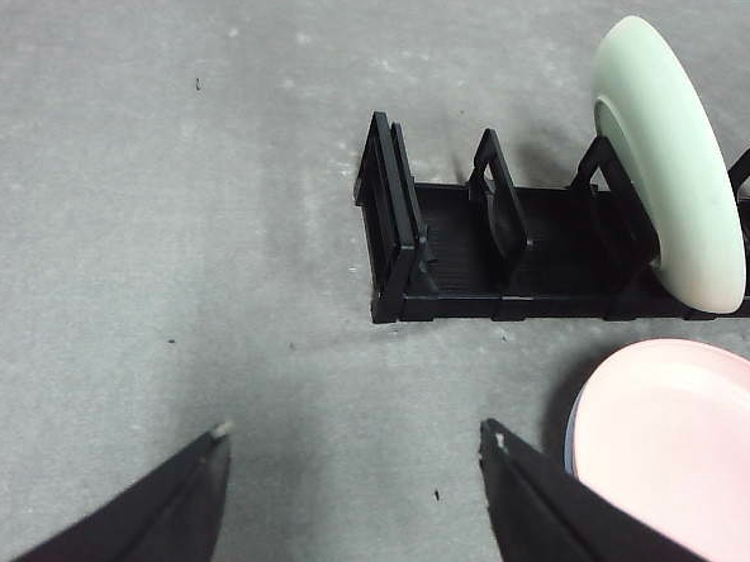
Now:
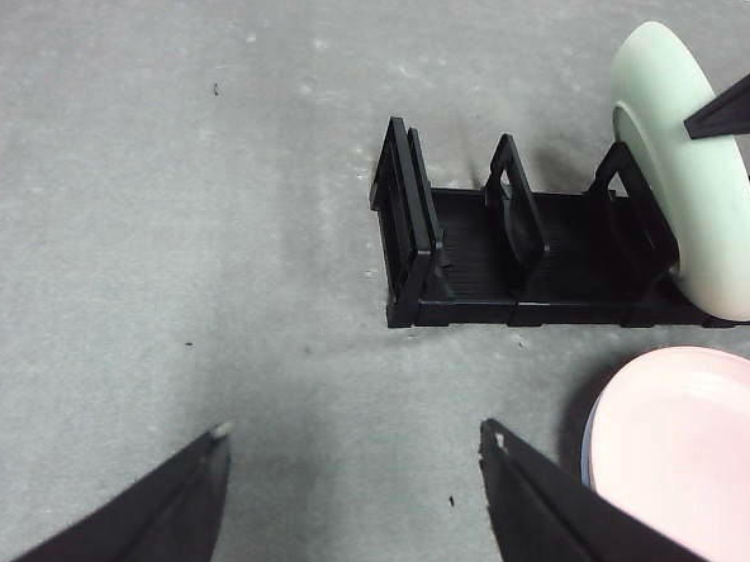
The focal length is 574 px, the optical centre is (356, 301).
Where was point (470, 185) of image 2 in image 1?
[454, 180]
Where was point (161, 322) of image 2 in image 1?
[143, 319]
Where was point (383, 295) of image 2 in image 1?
[367, 290]
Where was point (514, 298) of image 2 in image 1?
[498, 292]
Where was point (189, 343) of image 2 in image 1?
[171, 341]
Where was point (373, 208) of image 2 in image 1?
[357, 203]
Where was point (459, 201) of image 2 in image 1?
[443, 196]
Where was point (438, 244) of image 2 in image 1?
[422, 239]
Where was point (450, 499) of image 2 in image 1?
[435, 493]
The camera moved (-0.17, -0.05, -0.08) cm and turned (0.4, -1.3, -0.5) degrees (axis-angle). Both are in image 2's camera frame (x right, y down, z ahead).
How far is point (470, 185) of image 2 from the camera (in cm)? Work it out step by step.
Match in image 1: (454, 180)
Lens distortion: small
Without the rotation = (454, 180) rotated by (-0.4, 1.3, 0.5) degrees = (468, 185)
Shift in x = 468 − 470 = -2 px, too small to triangulate
Depth by eye ≈ 47.5 cm
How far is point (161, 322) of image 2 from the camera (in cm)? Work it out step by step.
Match in image 1: (143, 319)
Lens distortion: small
Without the rotation = (143, 319) rotated by (-0.4, 1.3, 0.5) degrees = (157, 321)
Shift in x = 157 − 161 = -4 px, too small to triangulate
Depth by eye ≈ 35.8 cm
